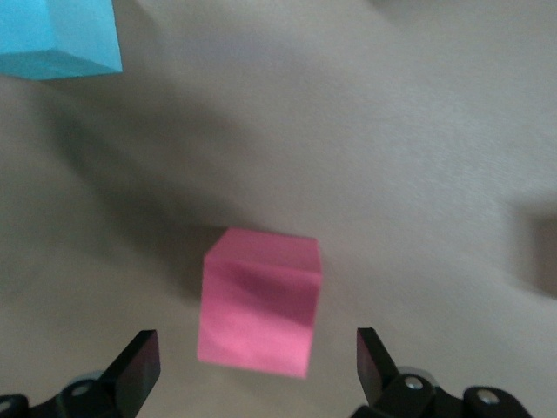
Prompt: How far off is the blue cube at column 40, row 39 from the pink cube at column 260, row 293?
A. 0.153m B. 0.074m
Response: A. 0.153m

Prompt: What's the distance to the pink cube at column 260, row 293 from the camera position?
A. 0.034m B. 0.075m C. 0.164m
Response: C. 0.164m

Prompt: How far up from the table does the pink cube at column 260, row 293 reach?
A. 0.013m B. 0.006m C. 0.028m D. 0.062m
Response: D. 0.062m

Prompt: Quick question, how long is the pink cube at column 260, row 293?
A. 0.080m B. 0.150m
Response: A. 0.080m

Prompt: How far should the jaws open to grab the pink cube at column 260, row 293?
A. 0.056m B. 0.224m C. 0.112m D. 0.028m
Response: A. 0.056m

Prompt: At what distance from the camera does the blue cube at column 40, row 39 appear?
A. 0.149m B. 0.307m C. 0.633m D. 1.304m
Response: A. 0.149m

